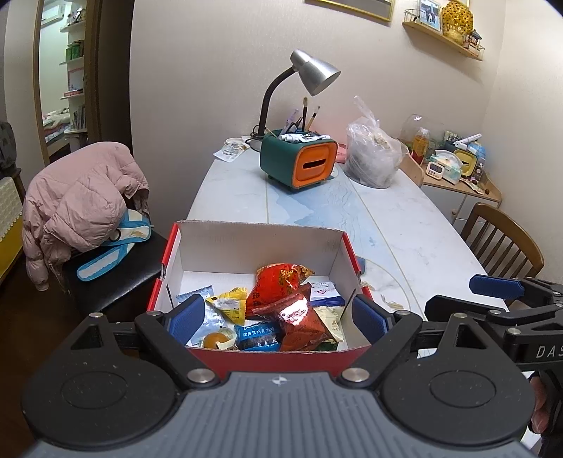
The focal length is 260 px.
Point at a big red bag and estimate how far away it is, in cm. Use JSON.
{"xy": [278, 285], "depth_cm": 37.9}
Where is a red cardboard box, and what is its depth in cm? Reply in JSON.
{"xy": [260, 242], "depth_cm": 43.1}
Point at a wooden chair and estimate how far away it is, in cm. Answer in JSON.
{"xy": [503, 239], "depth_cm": 86.1}
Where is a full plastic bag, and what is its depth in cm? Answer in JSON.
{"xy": [373, 155], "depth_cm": 78.7}
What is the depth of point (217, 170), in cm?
78.9
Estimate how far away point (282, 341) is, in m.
0.304
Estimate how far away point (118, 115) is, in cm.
209.3
